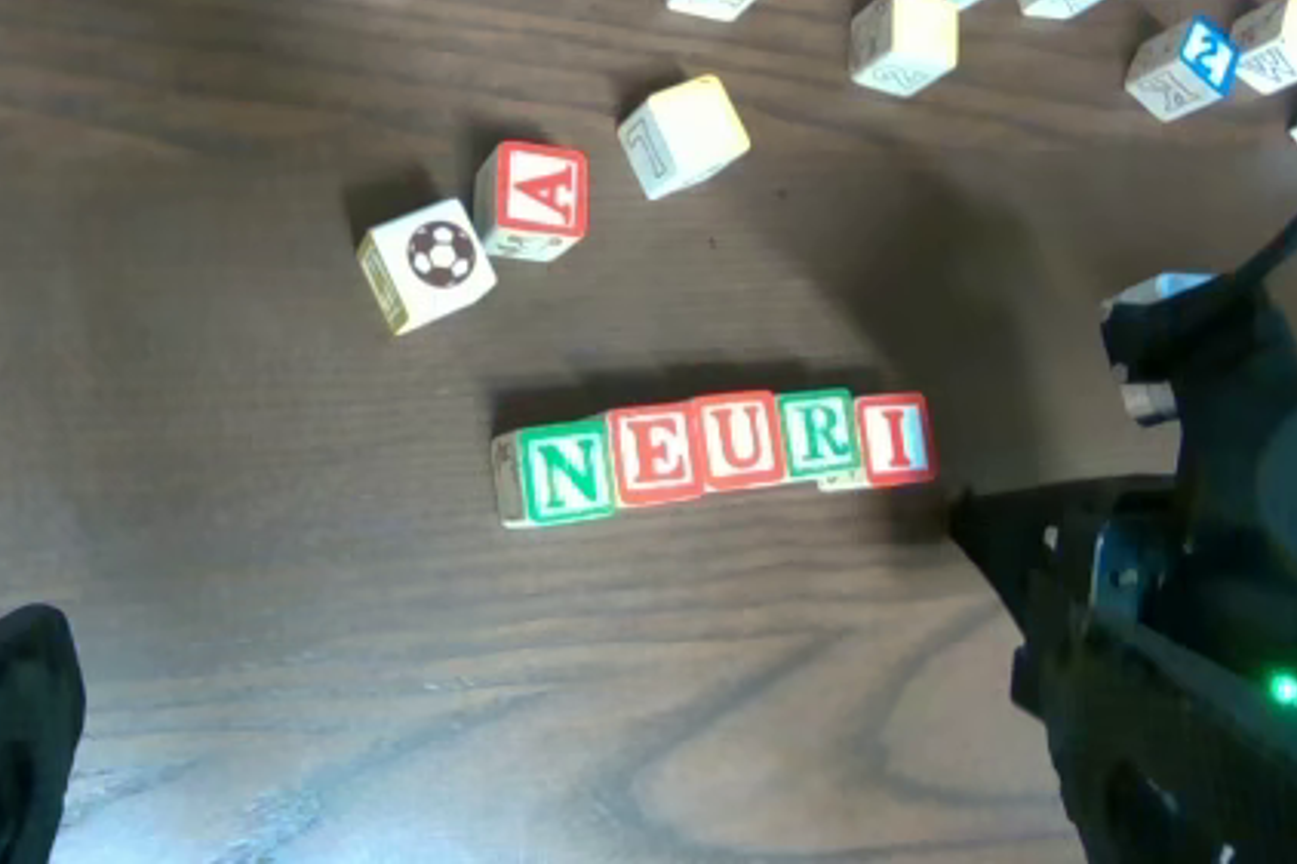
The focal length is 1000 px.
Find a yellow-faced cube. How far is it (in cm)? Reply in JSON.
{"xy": [905, 23], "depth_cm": 38.5}
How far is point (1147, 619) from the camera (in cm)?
27.6
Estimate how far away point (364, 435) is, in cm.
31.4
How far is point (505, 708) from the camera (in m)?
0.310
